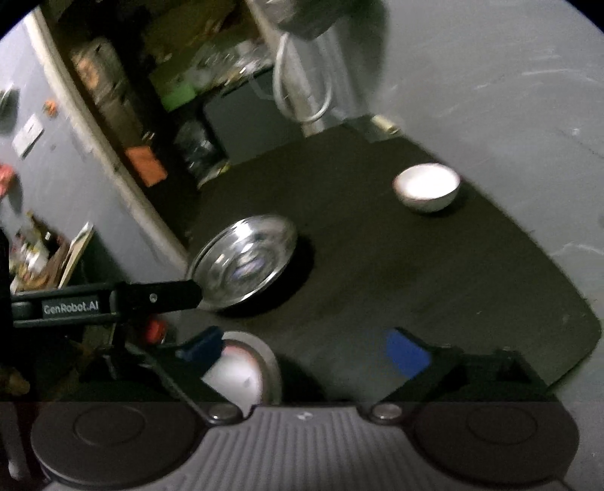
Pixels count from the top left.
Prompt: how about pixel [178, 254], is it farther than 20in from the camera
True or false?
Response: True

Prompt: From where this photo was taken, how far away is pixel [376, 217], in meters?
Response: ~0.389m

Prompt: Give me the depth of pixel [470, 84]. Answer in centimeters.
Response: ~25.8cm

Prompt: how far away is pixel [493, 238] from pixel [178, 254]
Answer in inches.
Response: ~45.3in

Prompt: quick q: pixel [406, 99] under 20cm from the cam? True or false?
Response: False

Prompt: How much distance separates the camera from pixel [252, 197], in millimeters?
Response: ~550mm

